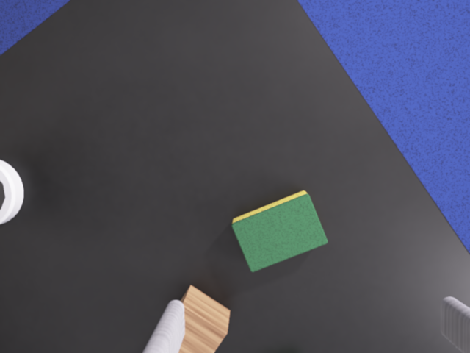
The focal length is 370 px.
Query: Which is the shorter reach from the fingertips, pixel x=327, y=49 or pixel x=301, y=192? Answer in a sentence.
Result: Given pixel x=327, y=49 and pixel x=301, y=192, the closer one to the gripper is pixel x=301, y=192.
Query: What lateral correction lines the TCP up with the cube at pixel x=203, y=323? Answer in a sentence.
Result: In the left-right direction, the cube at pixel x=203, y=323 is displaced from the claw by 7.7 cm left.
Query: Sideways and up-down adjustment to point the claw at pixel x=191, y=112? Answer in a sentence.
Result: For the TCP to aim directly at pixel x=191, y=112, the required in-plane correction is 9.6 cm left and 12.8 cm up.
